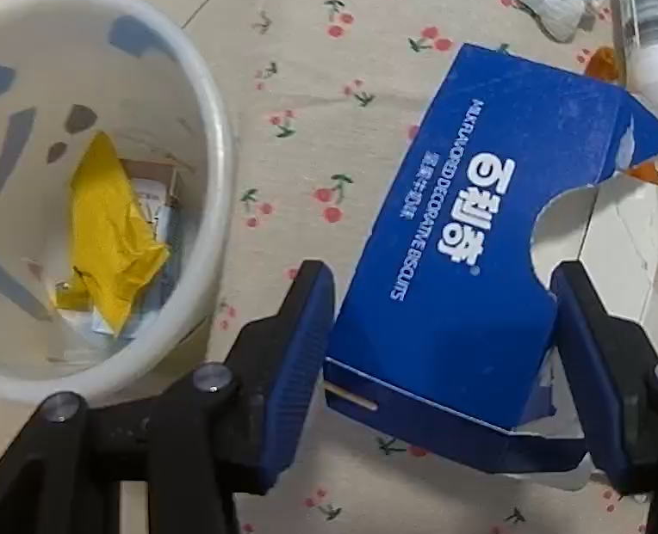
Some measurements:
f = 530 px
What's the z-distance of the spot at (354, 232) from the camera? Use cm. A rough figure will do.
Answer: 19 centimetres
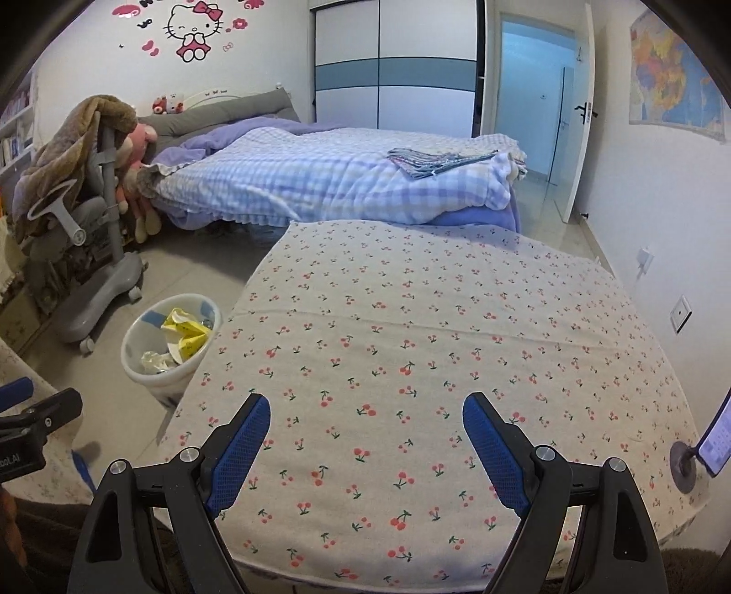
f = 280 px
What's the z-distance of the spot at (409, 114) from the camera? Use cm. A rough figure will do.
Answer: 193 centimetres
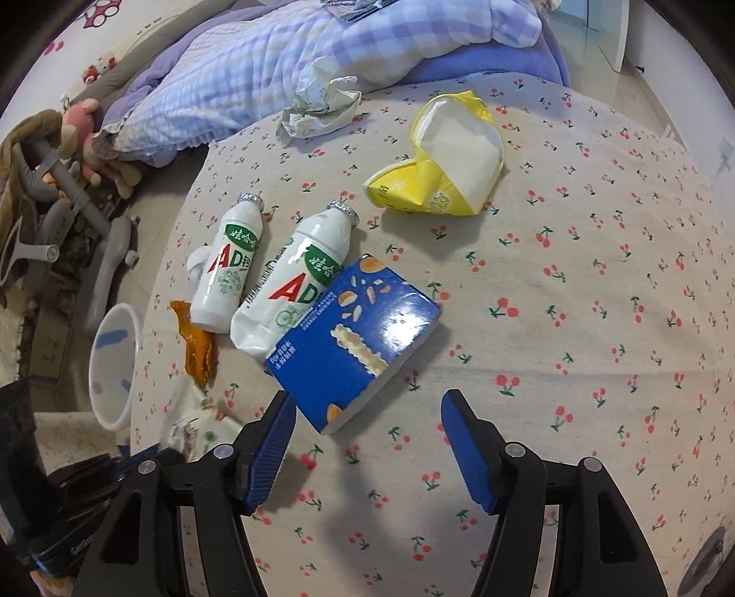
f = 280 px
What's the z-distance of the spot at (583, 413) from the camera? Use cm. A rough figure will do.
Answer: 13 centimetres
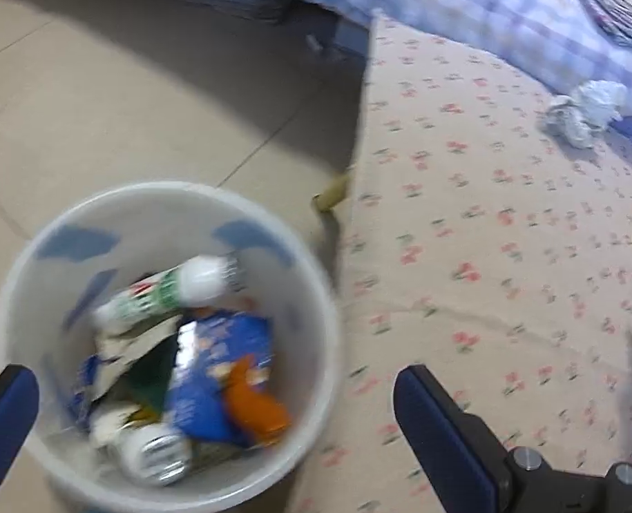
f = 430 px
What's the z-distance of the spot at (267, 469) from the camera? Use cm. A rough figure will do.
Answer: 19 centimetres
